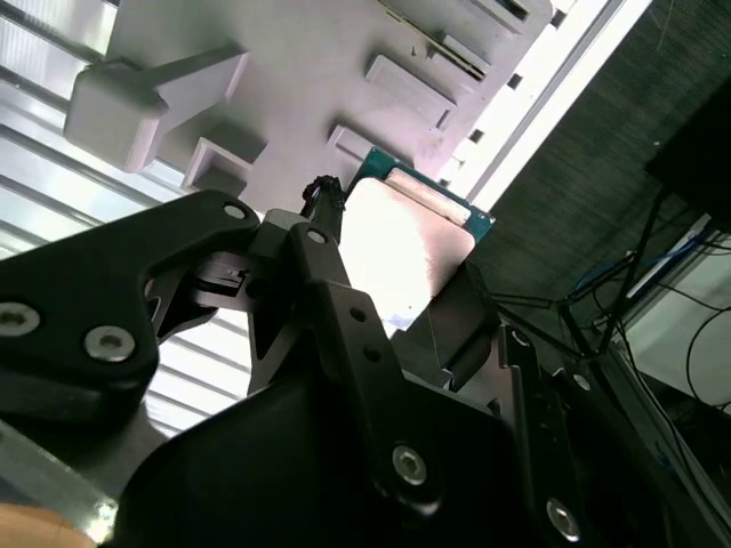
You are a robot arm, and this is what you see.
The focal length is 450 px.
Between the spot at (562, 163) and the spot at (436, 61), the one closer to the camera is the spot at (436, 61).
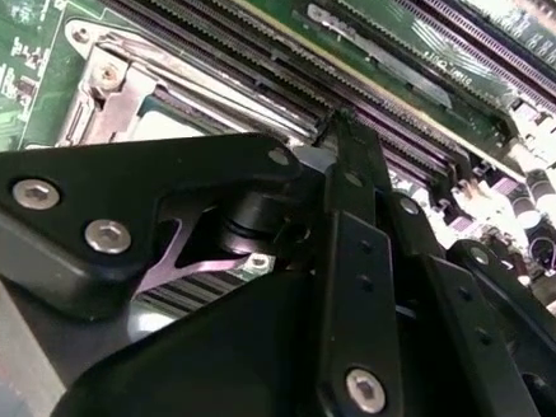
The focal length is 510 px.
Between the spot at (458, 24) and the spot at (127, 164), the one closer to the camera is the spot at (127, 164).
